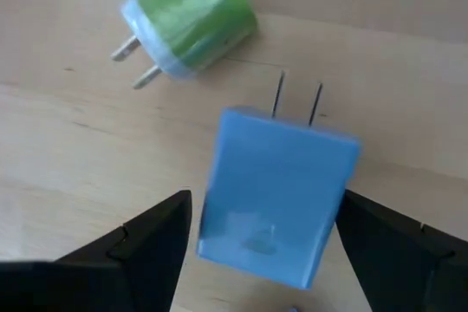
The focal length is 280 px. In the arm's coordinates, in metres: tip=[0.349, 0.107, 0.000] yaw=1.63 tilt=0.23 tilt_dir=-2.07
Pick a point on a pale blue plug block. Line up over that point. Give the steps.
Pale blue plug block: pixel (280, 160)
Where the gripper would land: (267, 202)
Error right in the image ≈ 0.005 m
Error up in the image ≈ 0.022 m
Image right, in the arm's axes = (cos(yaw), sin(yaw)) = (cos(1.63), sin(1.63)) = (-0.059, 0.998)
Image up, in the arm's axes = (-sin(yaw), cos(yaw)) = (-0.998, -0.059)
Move = error right · image right + error up · image up = 0.005 · (-0.059, 0.998) + 0.022 · (-0.998, -0.059) = (-0.022, 0.004) m
Target = tip + move = (0.349, 0.107) + (-0.022, 0.004) = (0.327, 0.111) m
Length of the move = √((-0.022)² + 0.004²) = 0.022 m
Lined up already (within 0.02 m)? 0.022 ≥ 0.02, so no
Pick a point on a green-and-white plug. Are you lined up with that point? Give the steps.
Green-and-white plug: pixel (193, 31)
Where the gripper would land: (267, 202)
Error right in the image ≈ -0.023 m
Error up in the image ≈ 0.059 m
Image right, in the arm's axes = (cos(yaw), sin(yaw)) = (cos(1.63), sin(1.63)) = (-0.059, 0.998)
Image up, in the arm's axes = (-sin(yaw), cos(yaw)) = (-0.998, -0.059)
Move = error right · image right + error up · image up = -0.023 · (-0.059, 0.998) + 0.059 · (-0.998, -0.059) = (-0.058, -0.026) m
Target = tip + move = (0.349, 0.107) + (-0.058, -0.026) = (0.291, 0.081) m
Length of the move = √((-0.058)² + (-0.026)²) = 0.064 m
Lined up (within 0.02 m)? 0.064 ≥ 0.02, so no
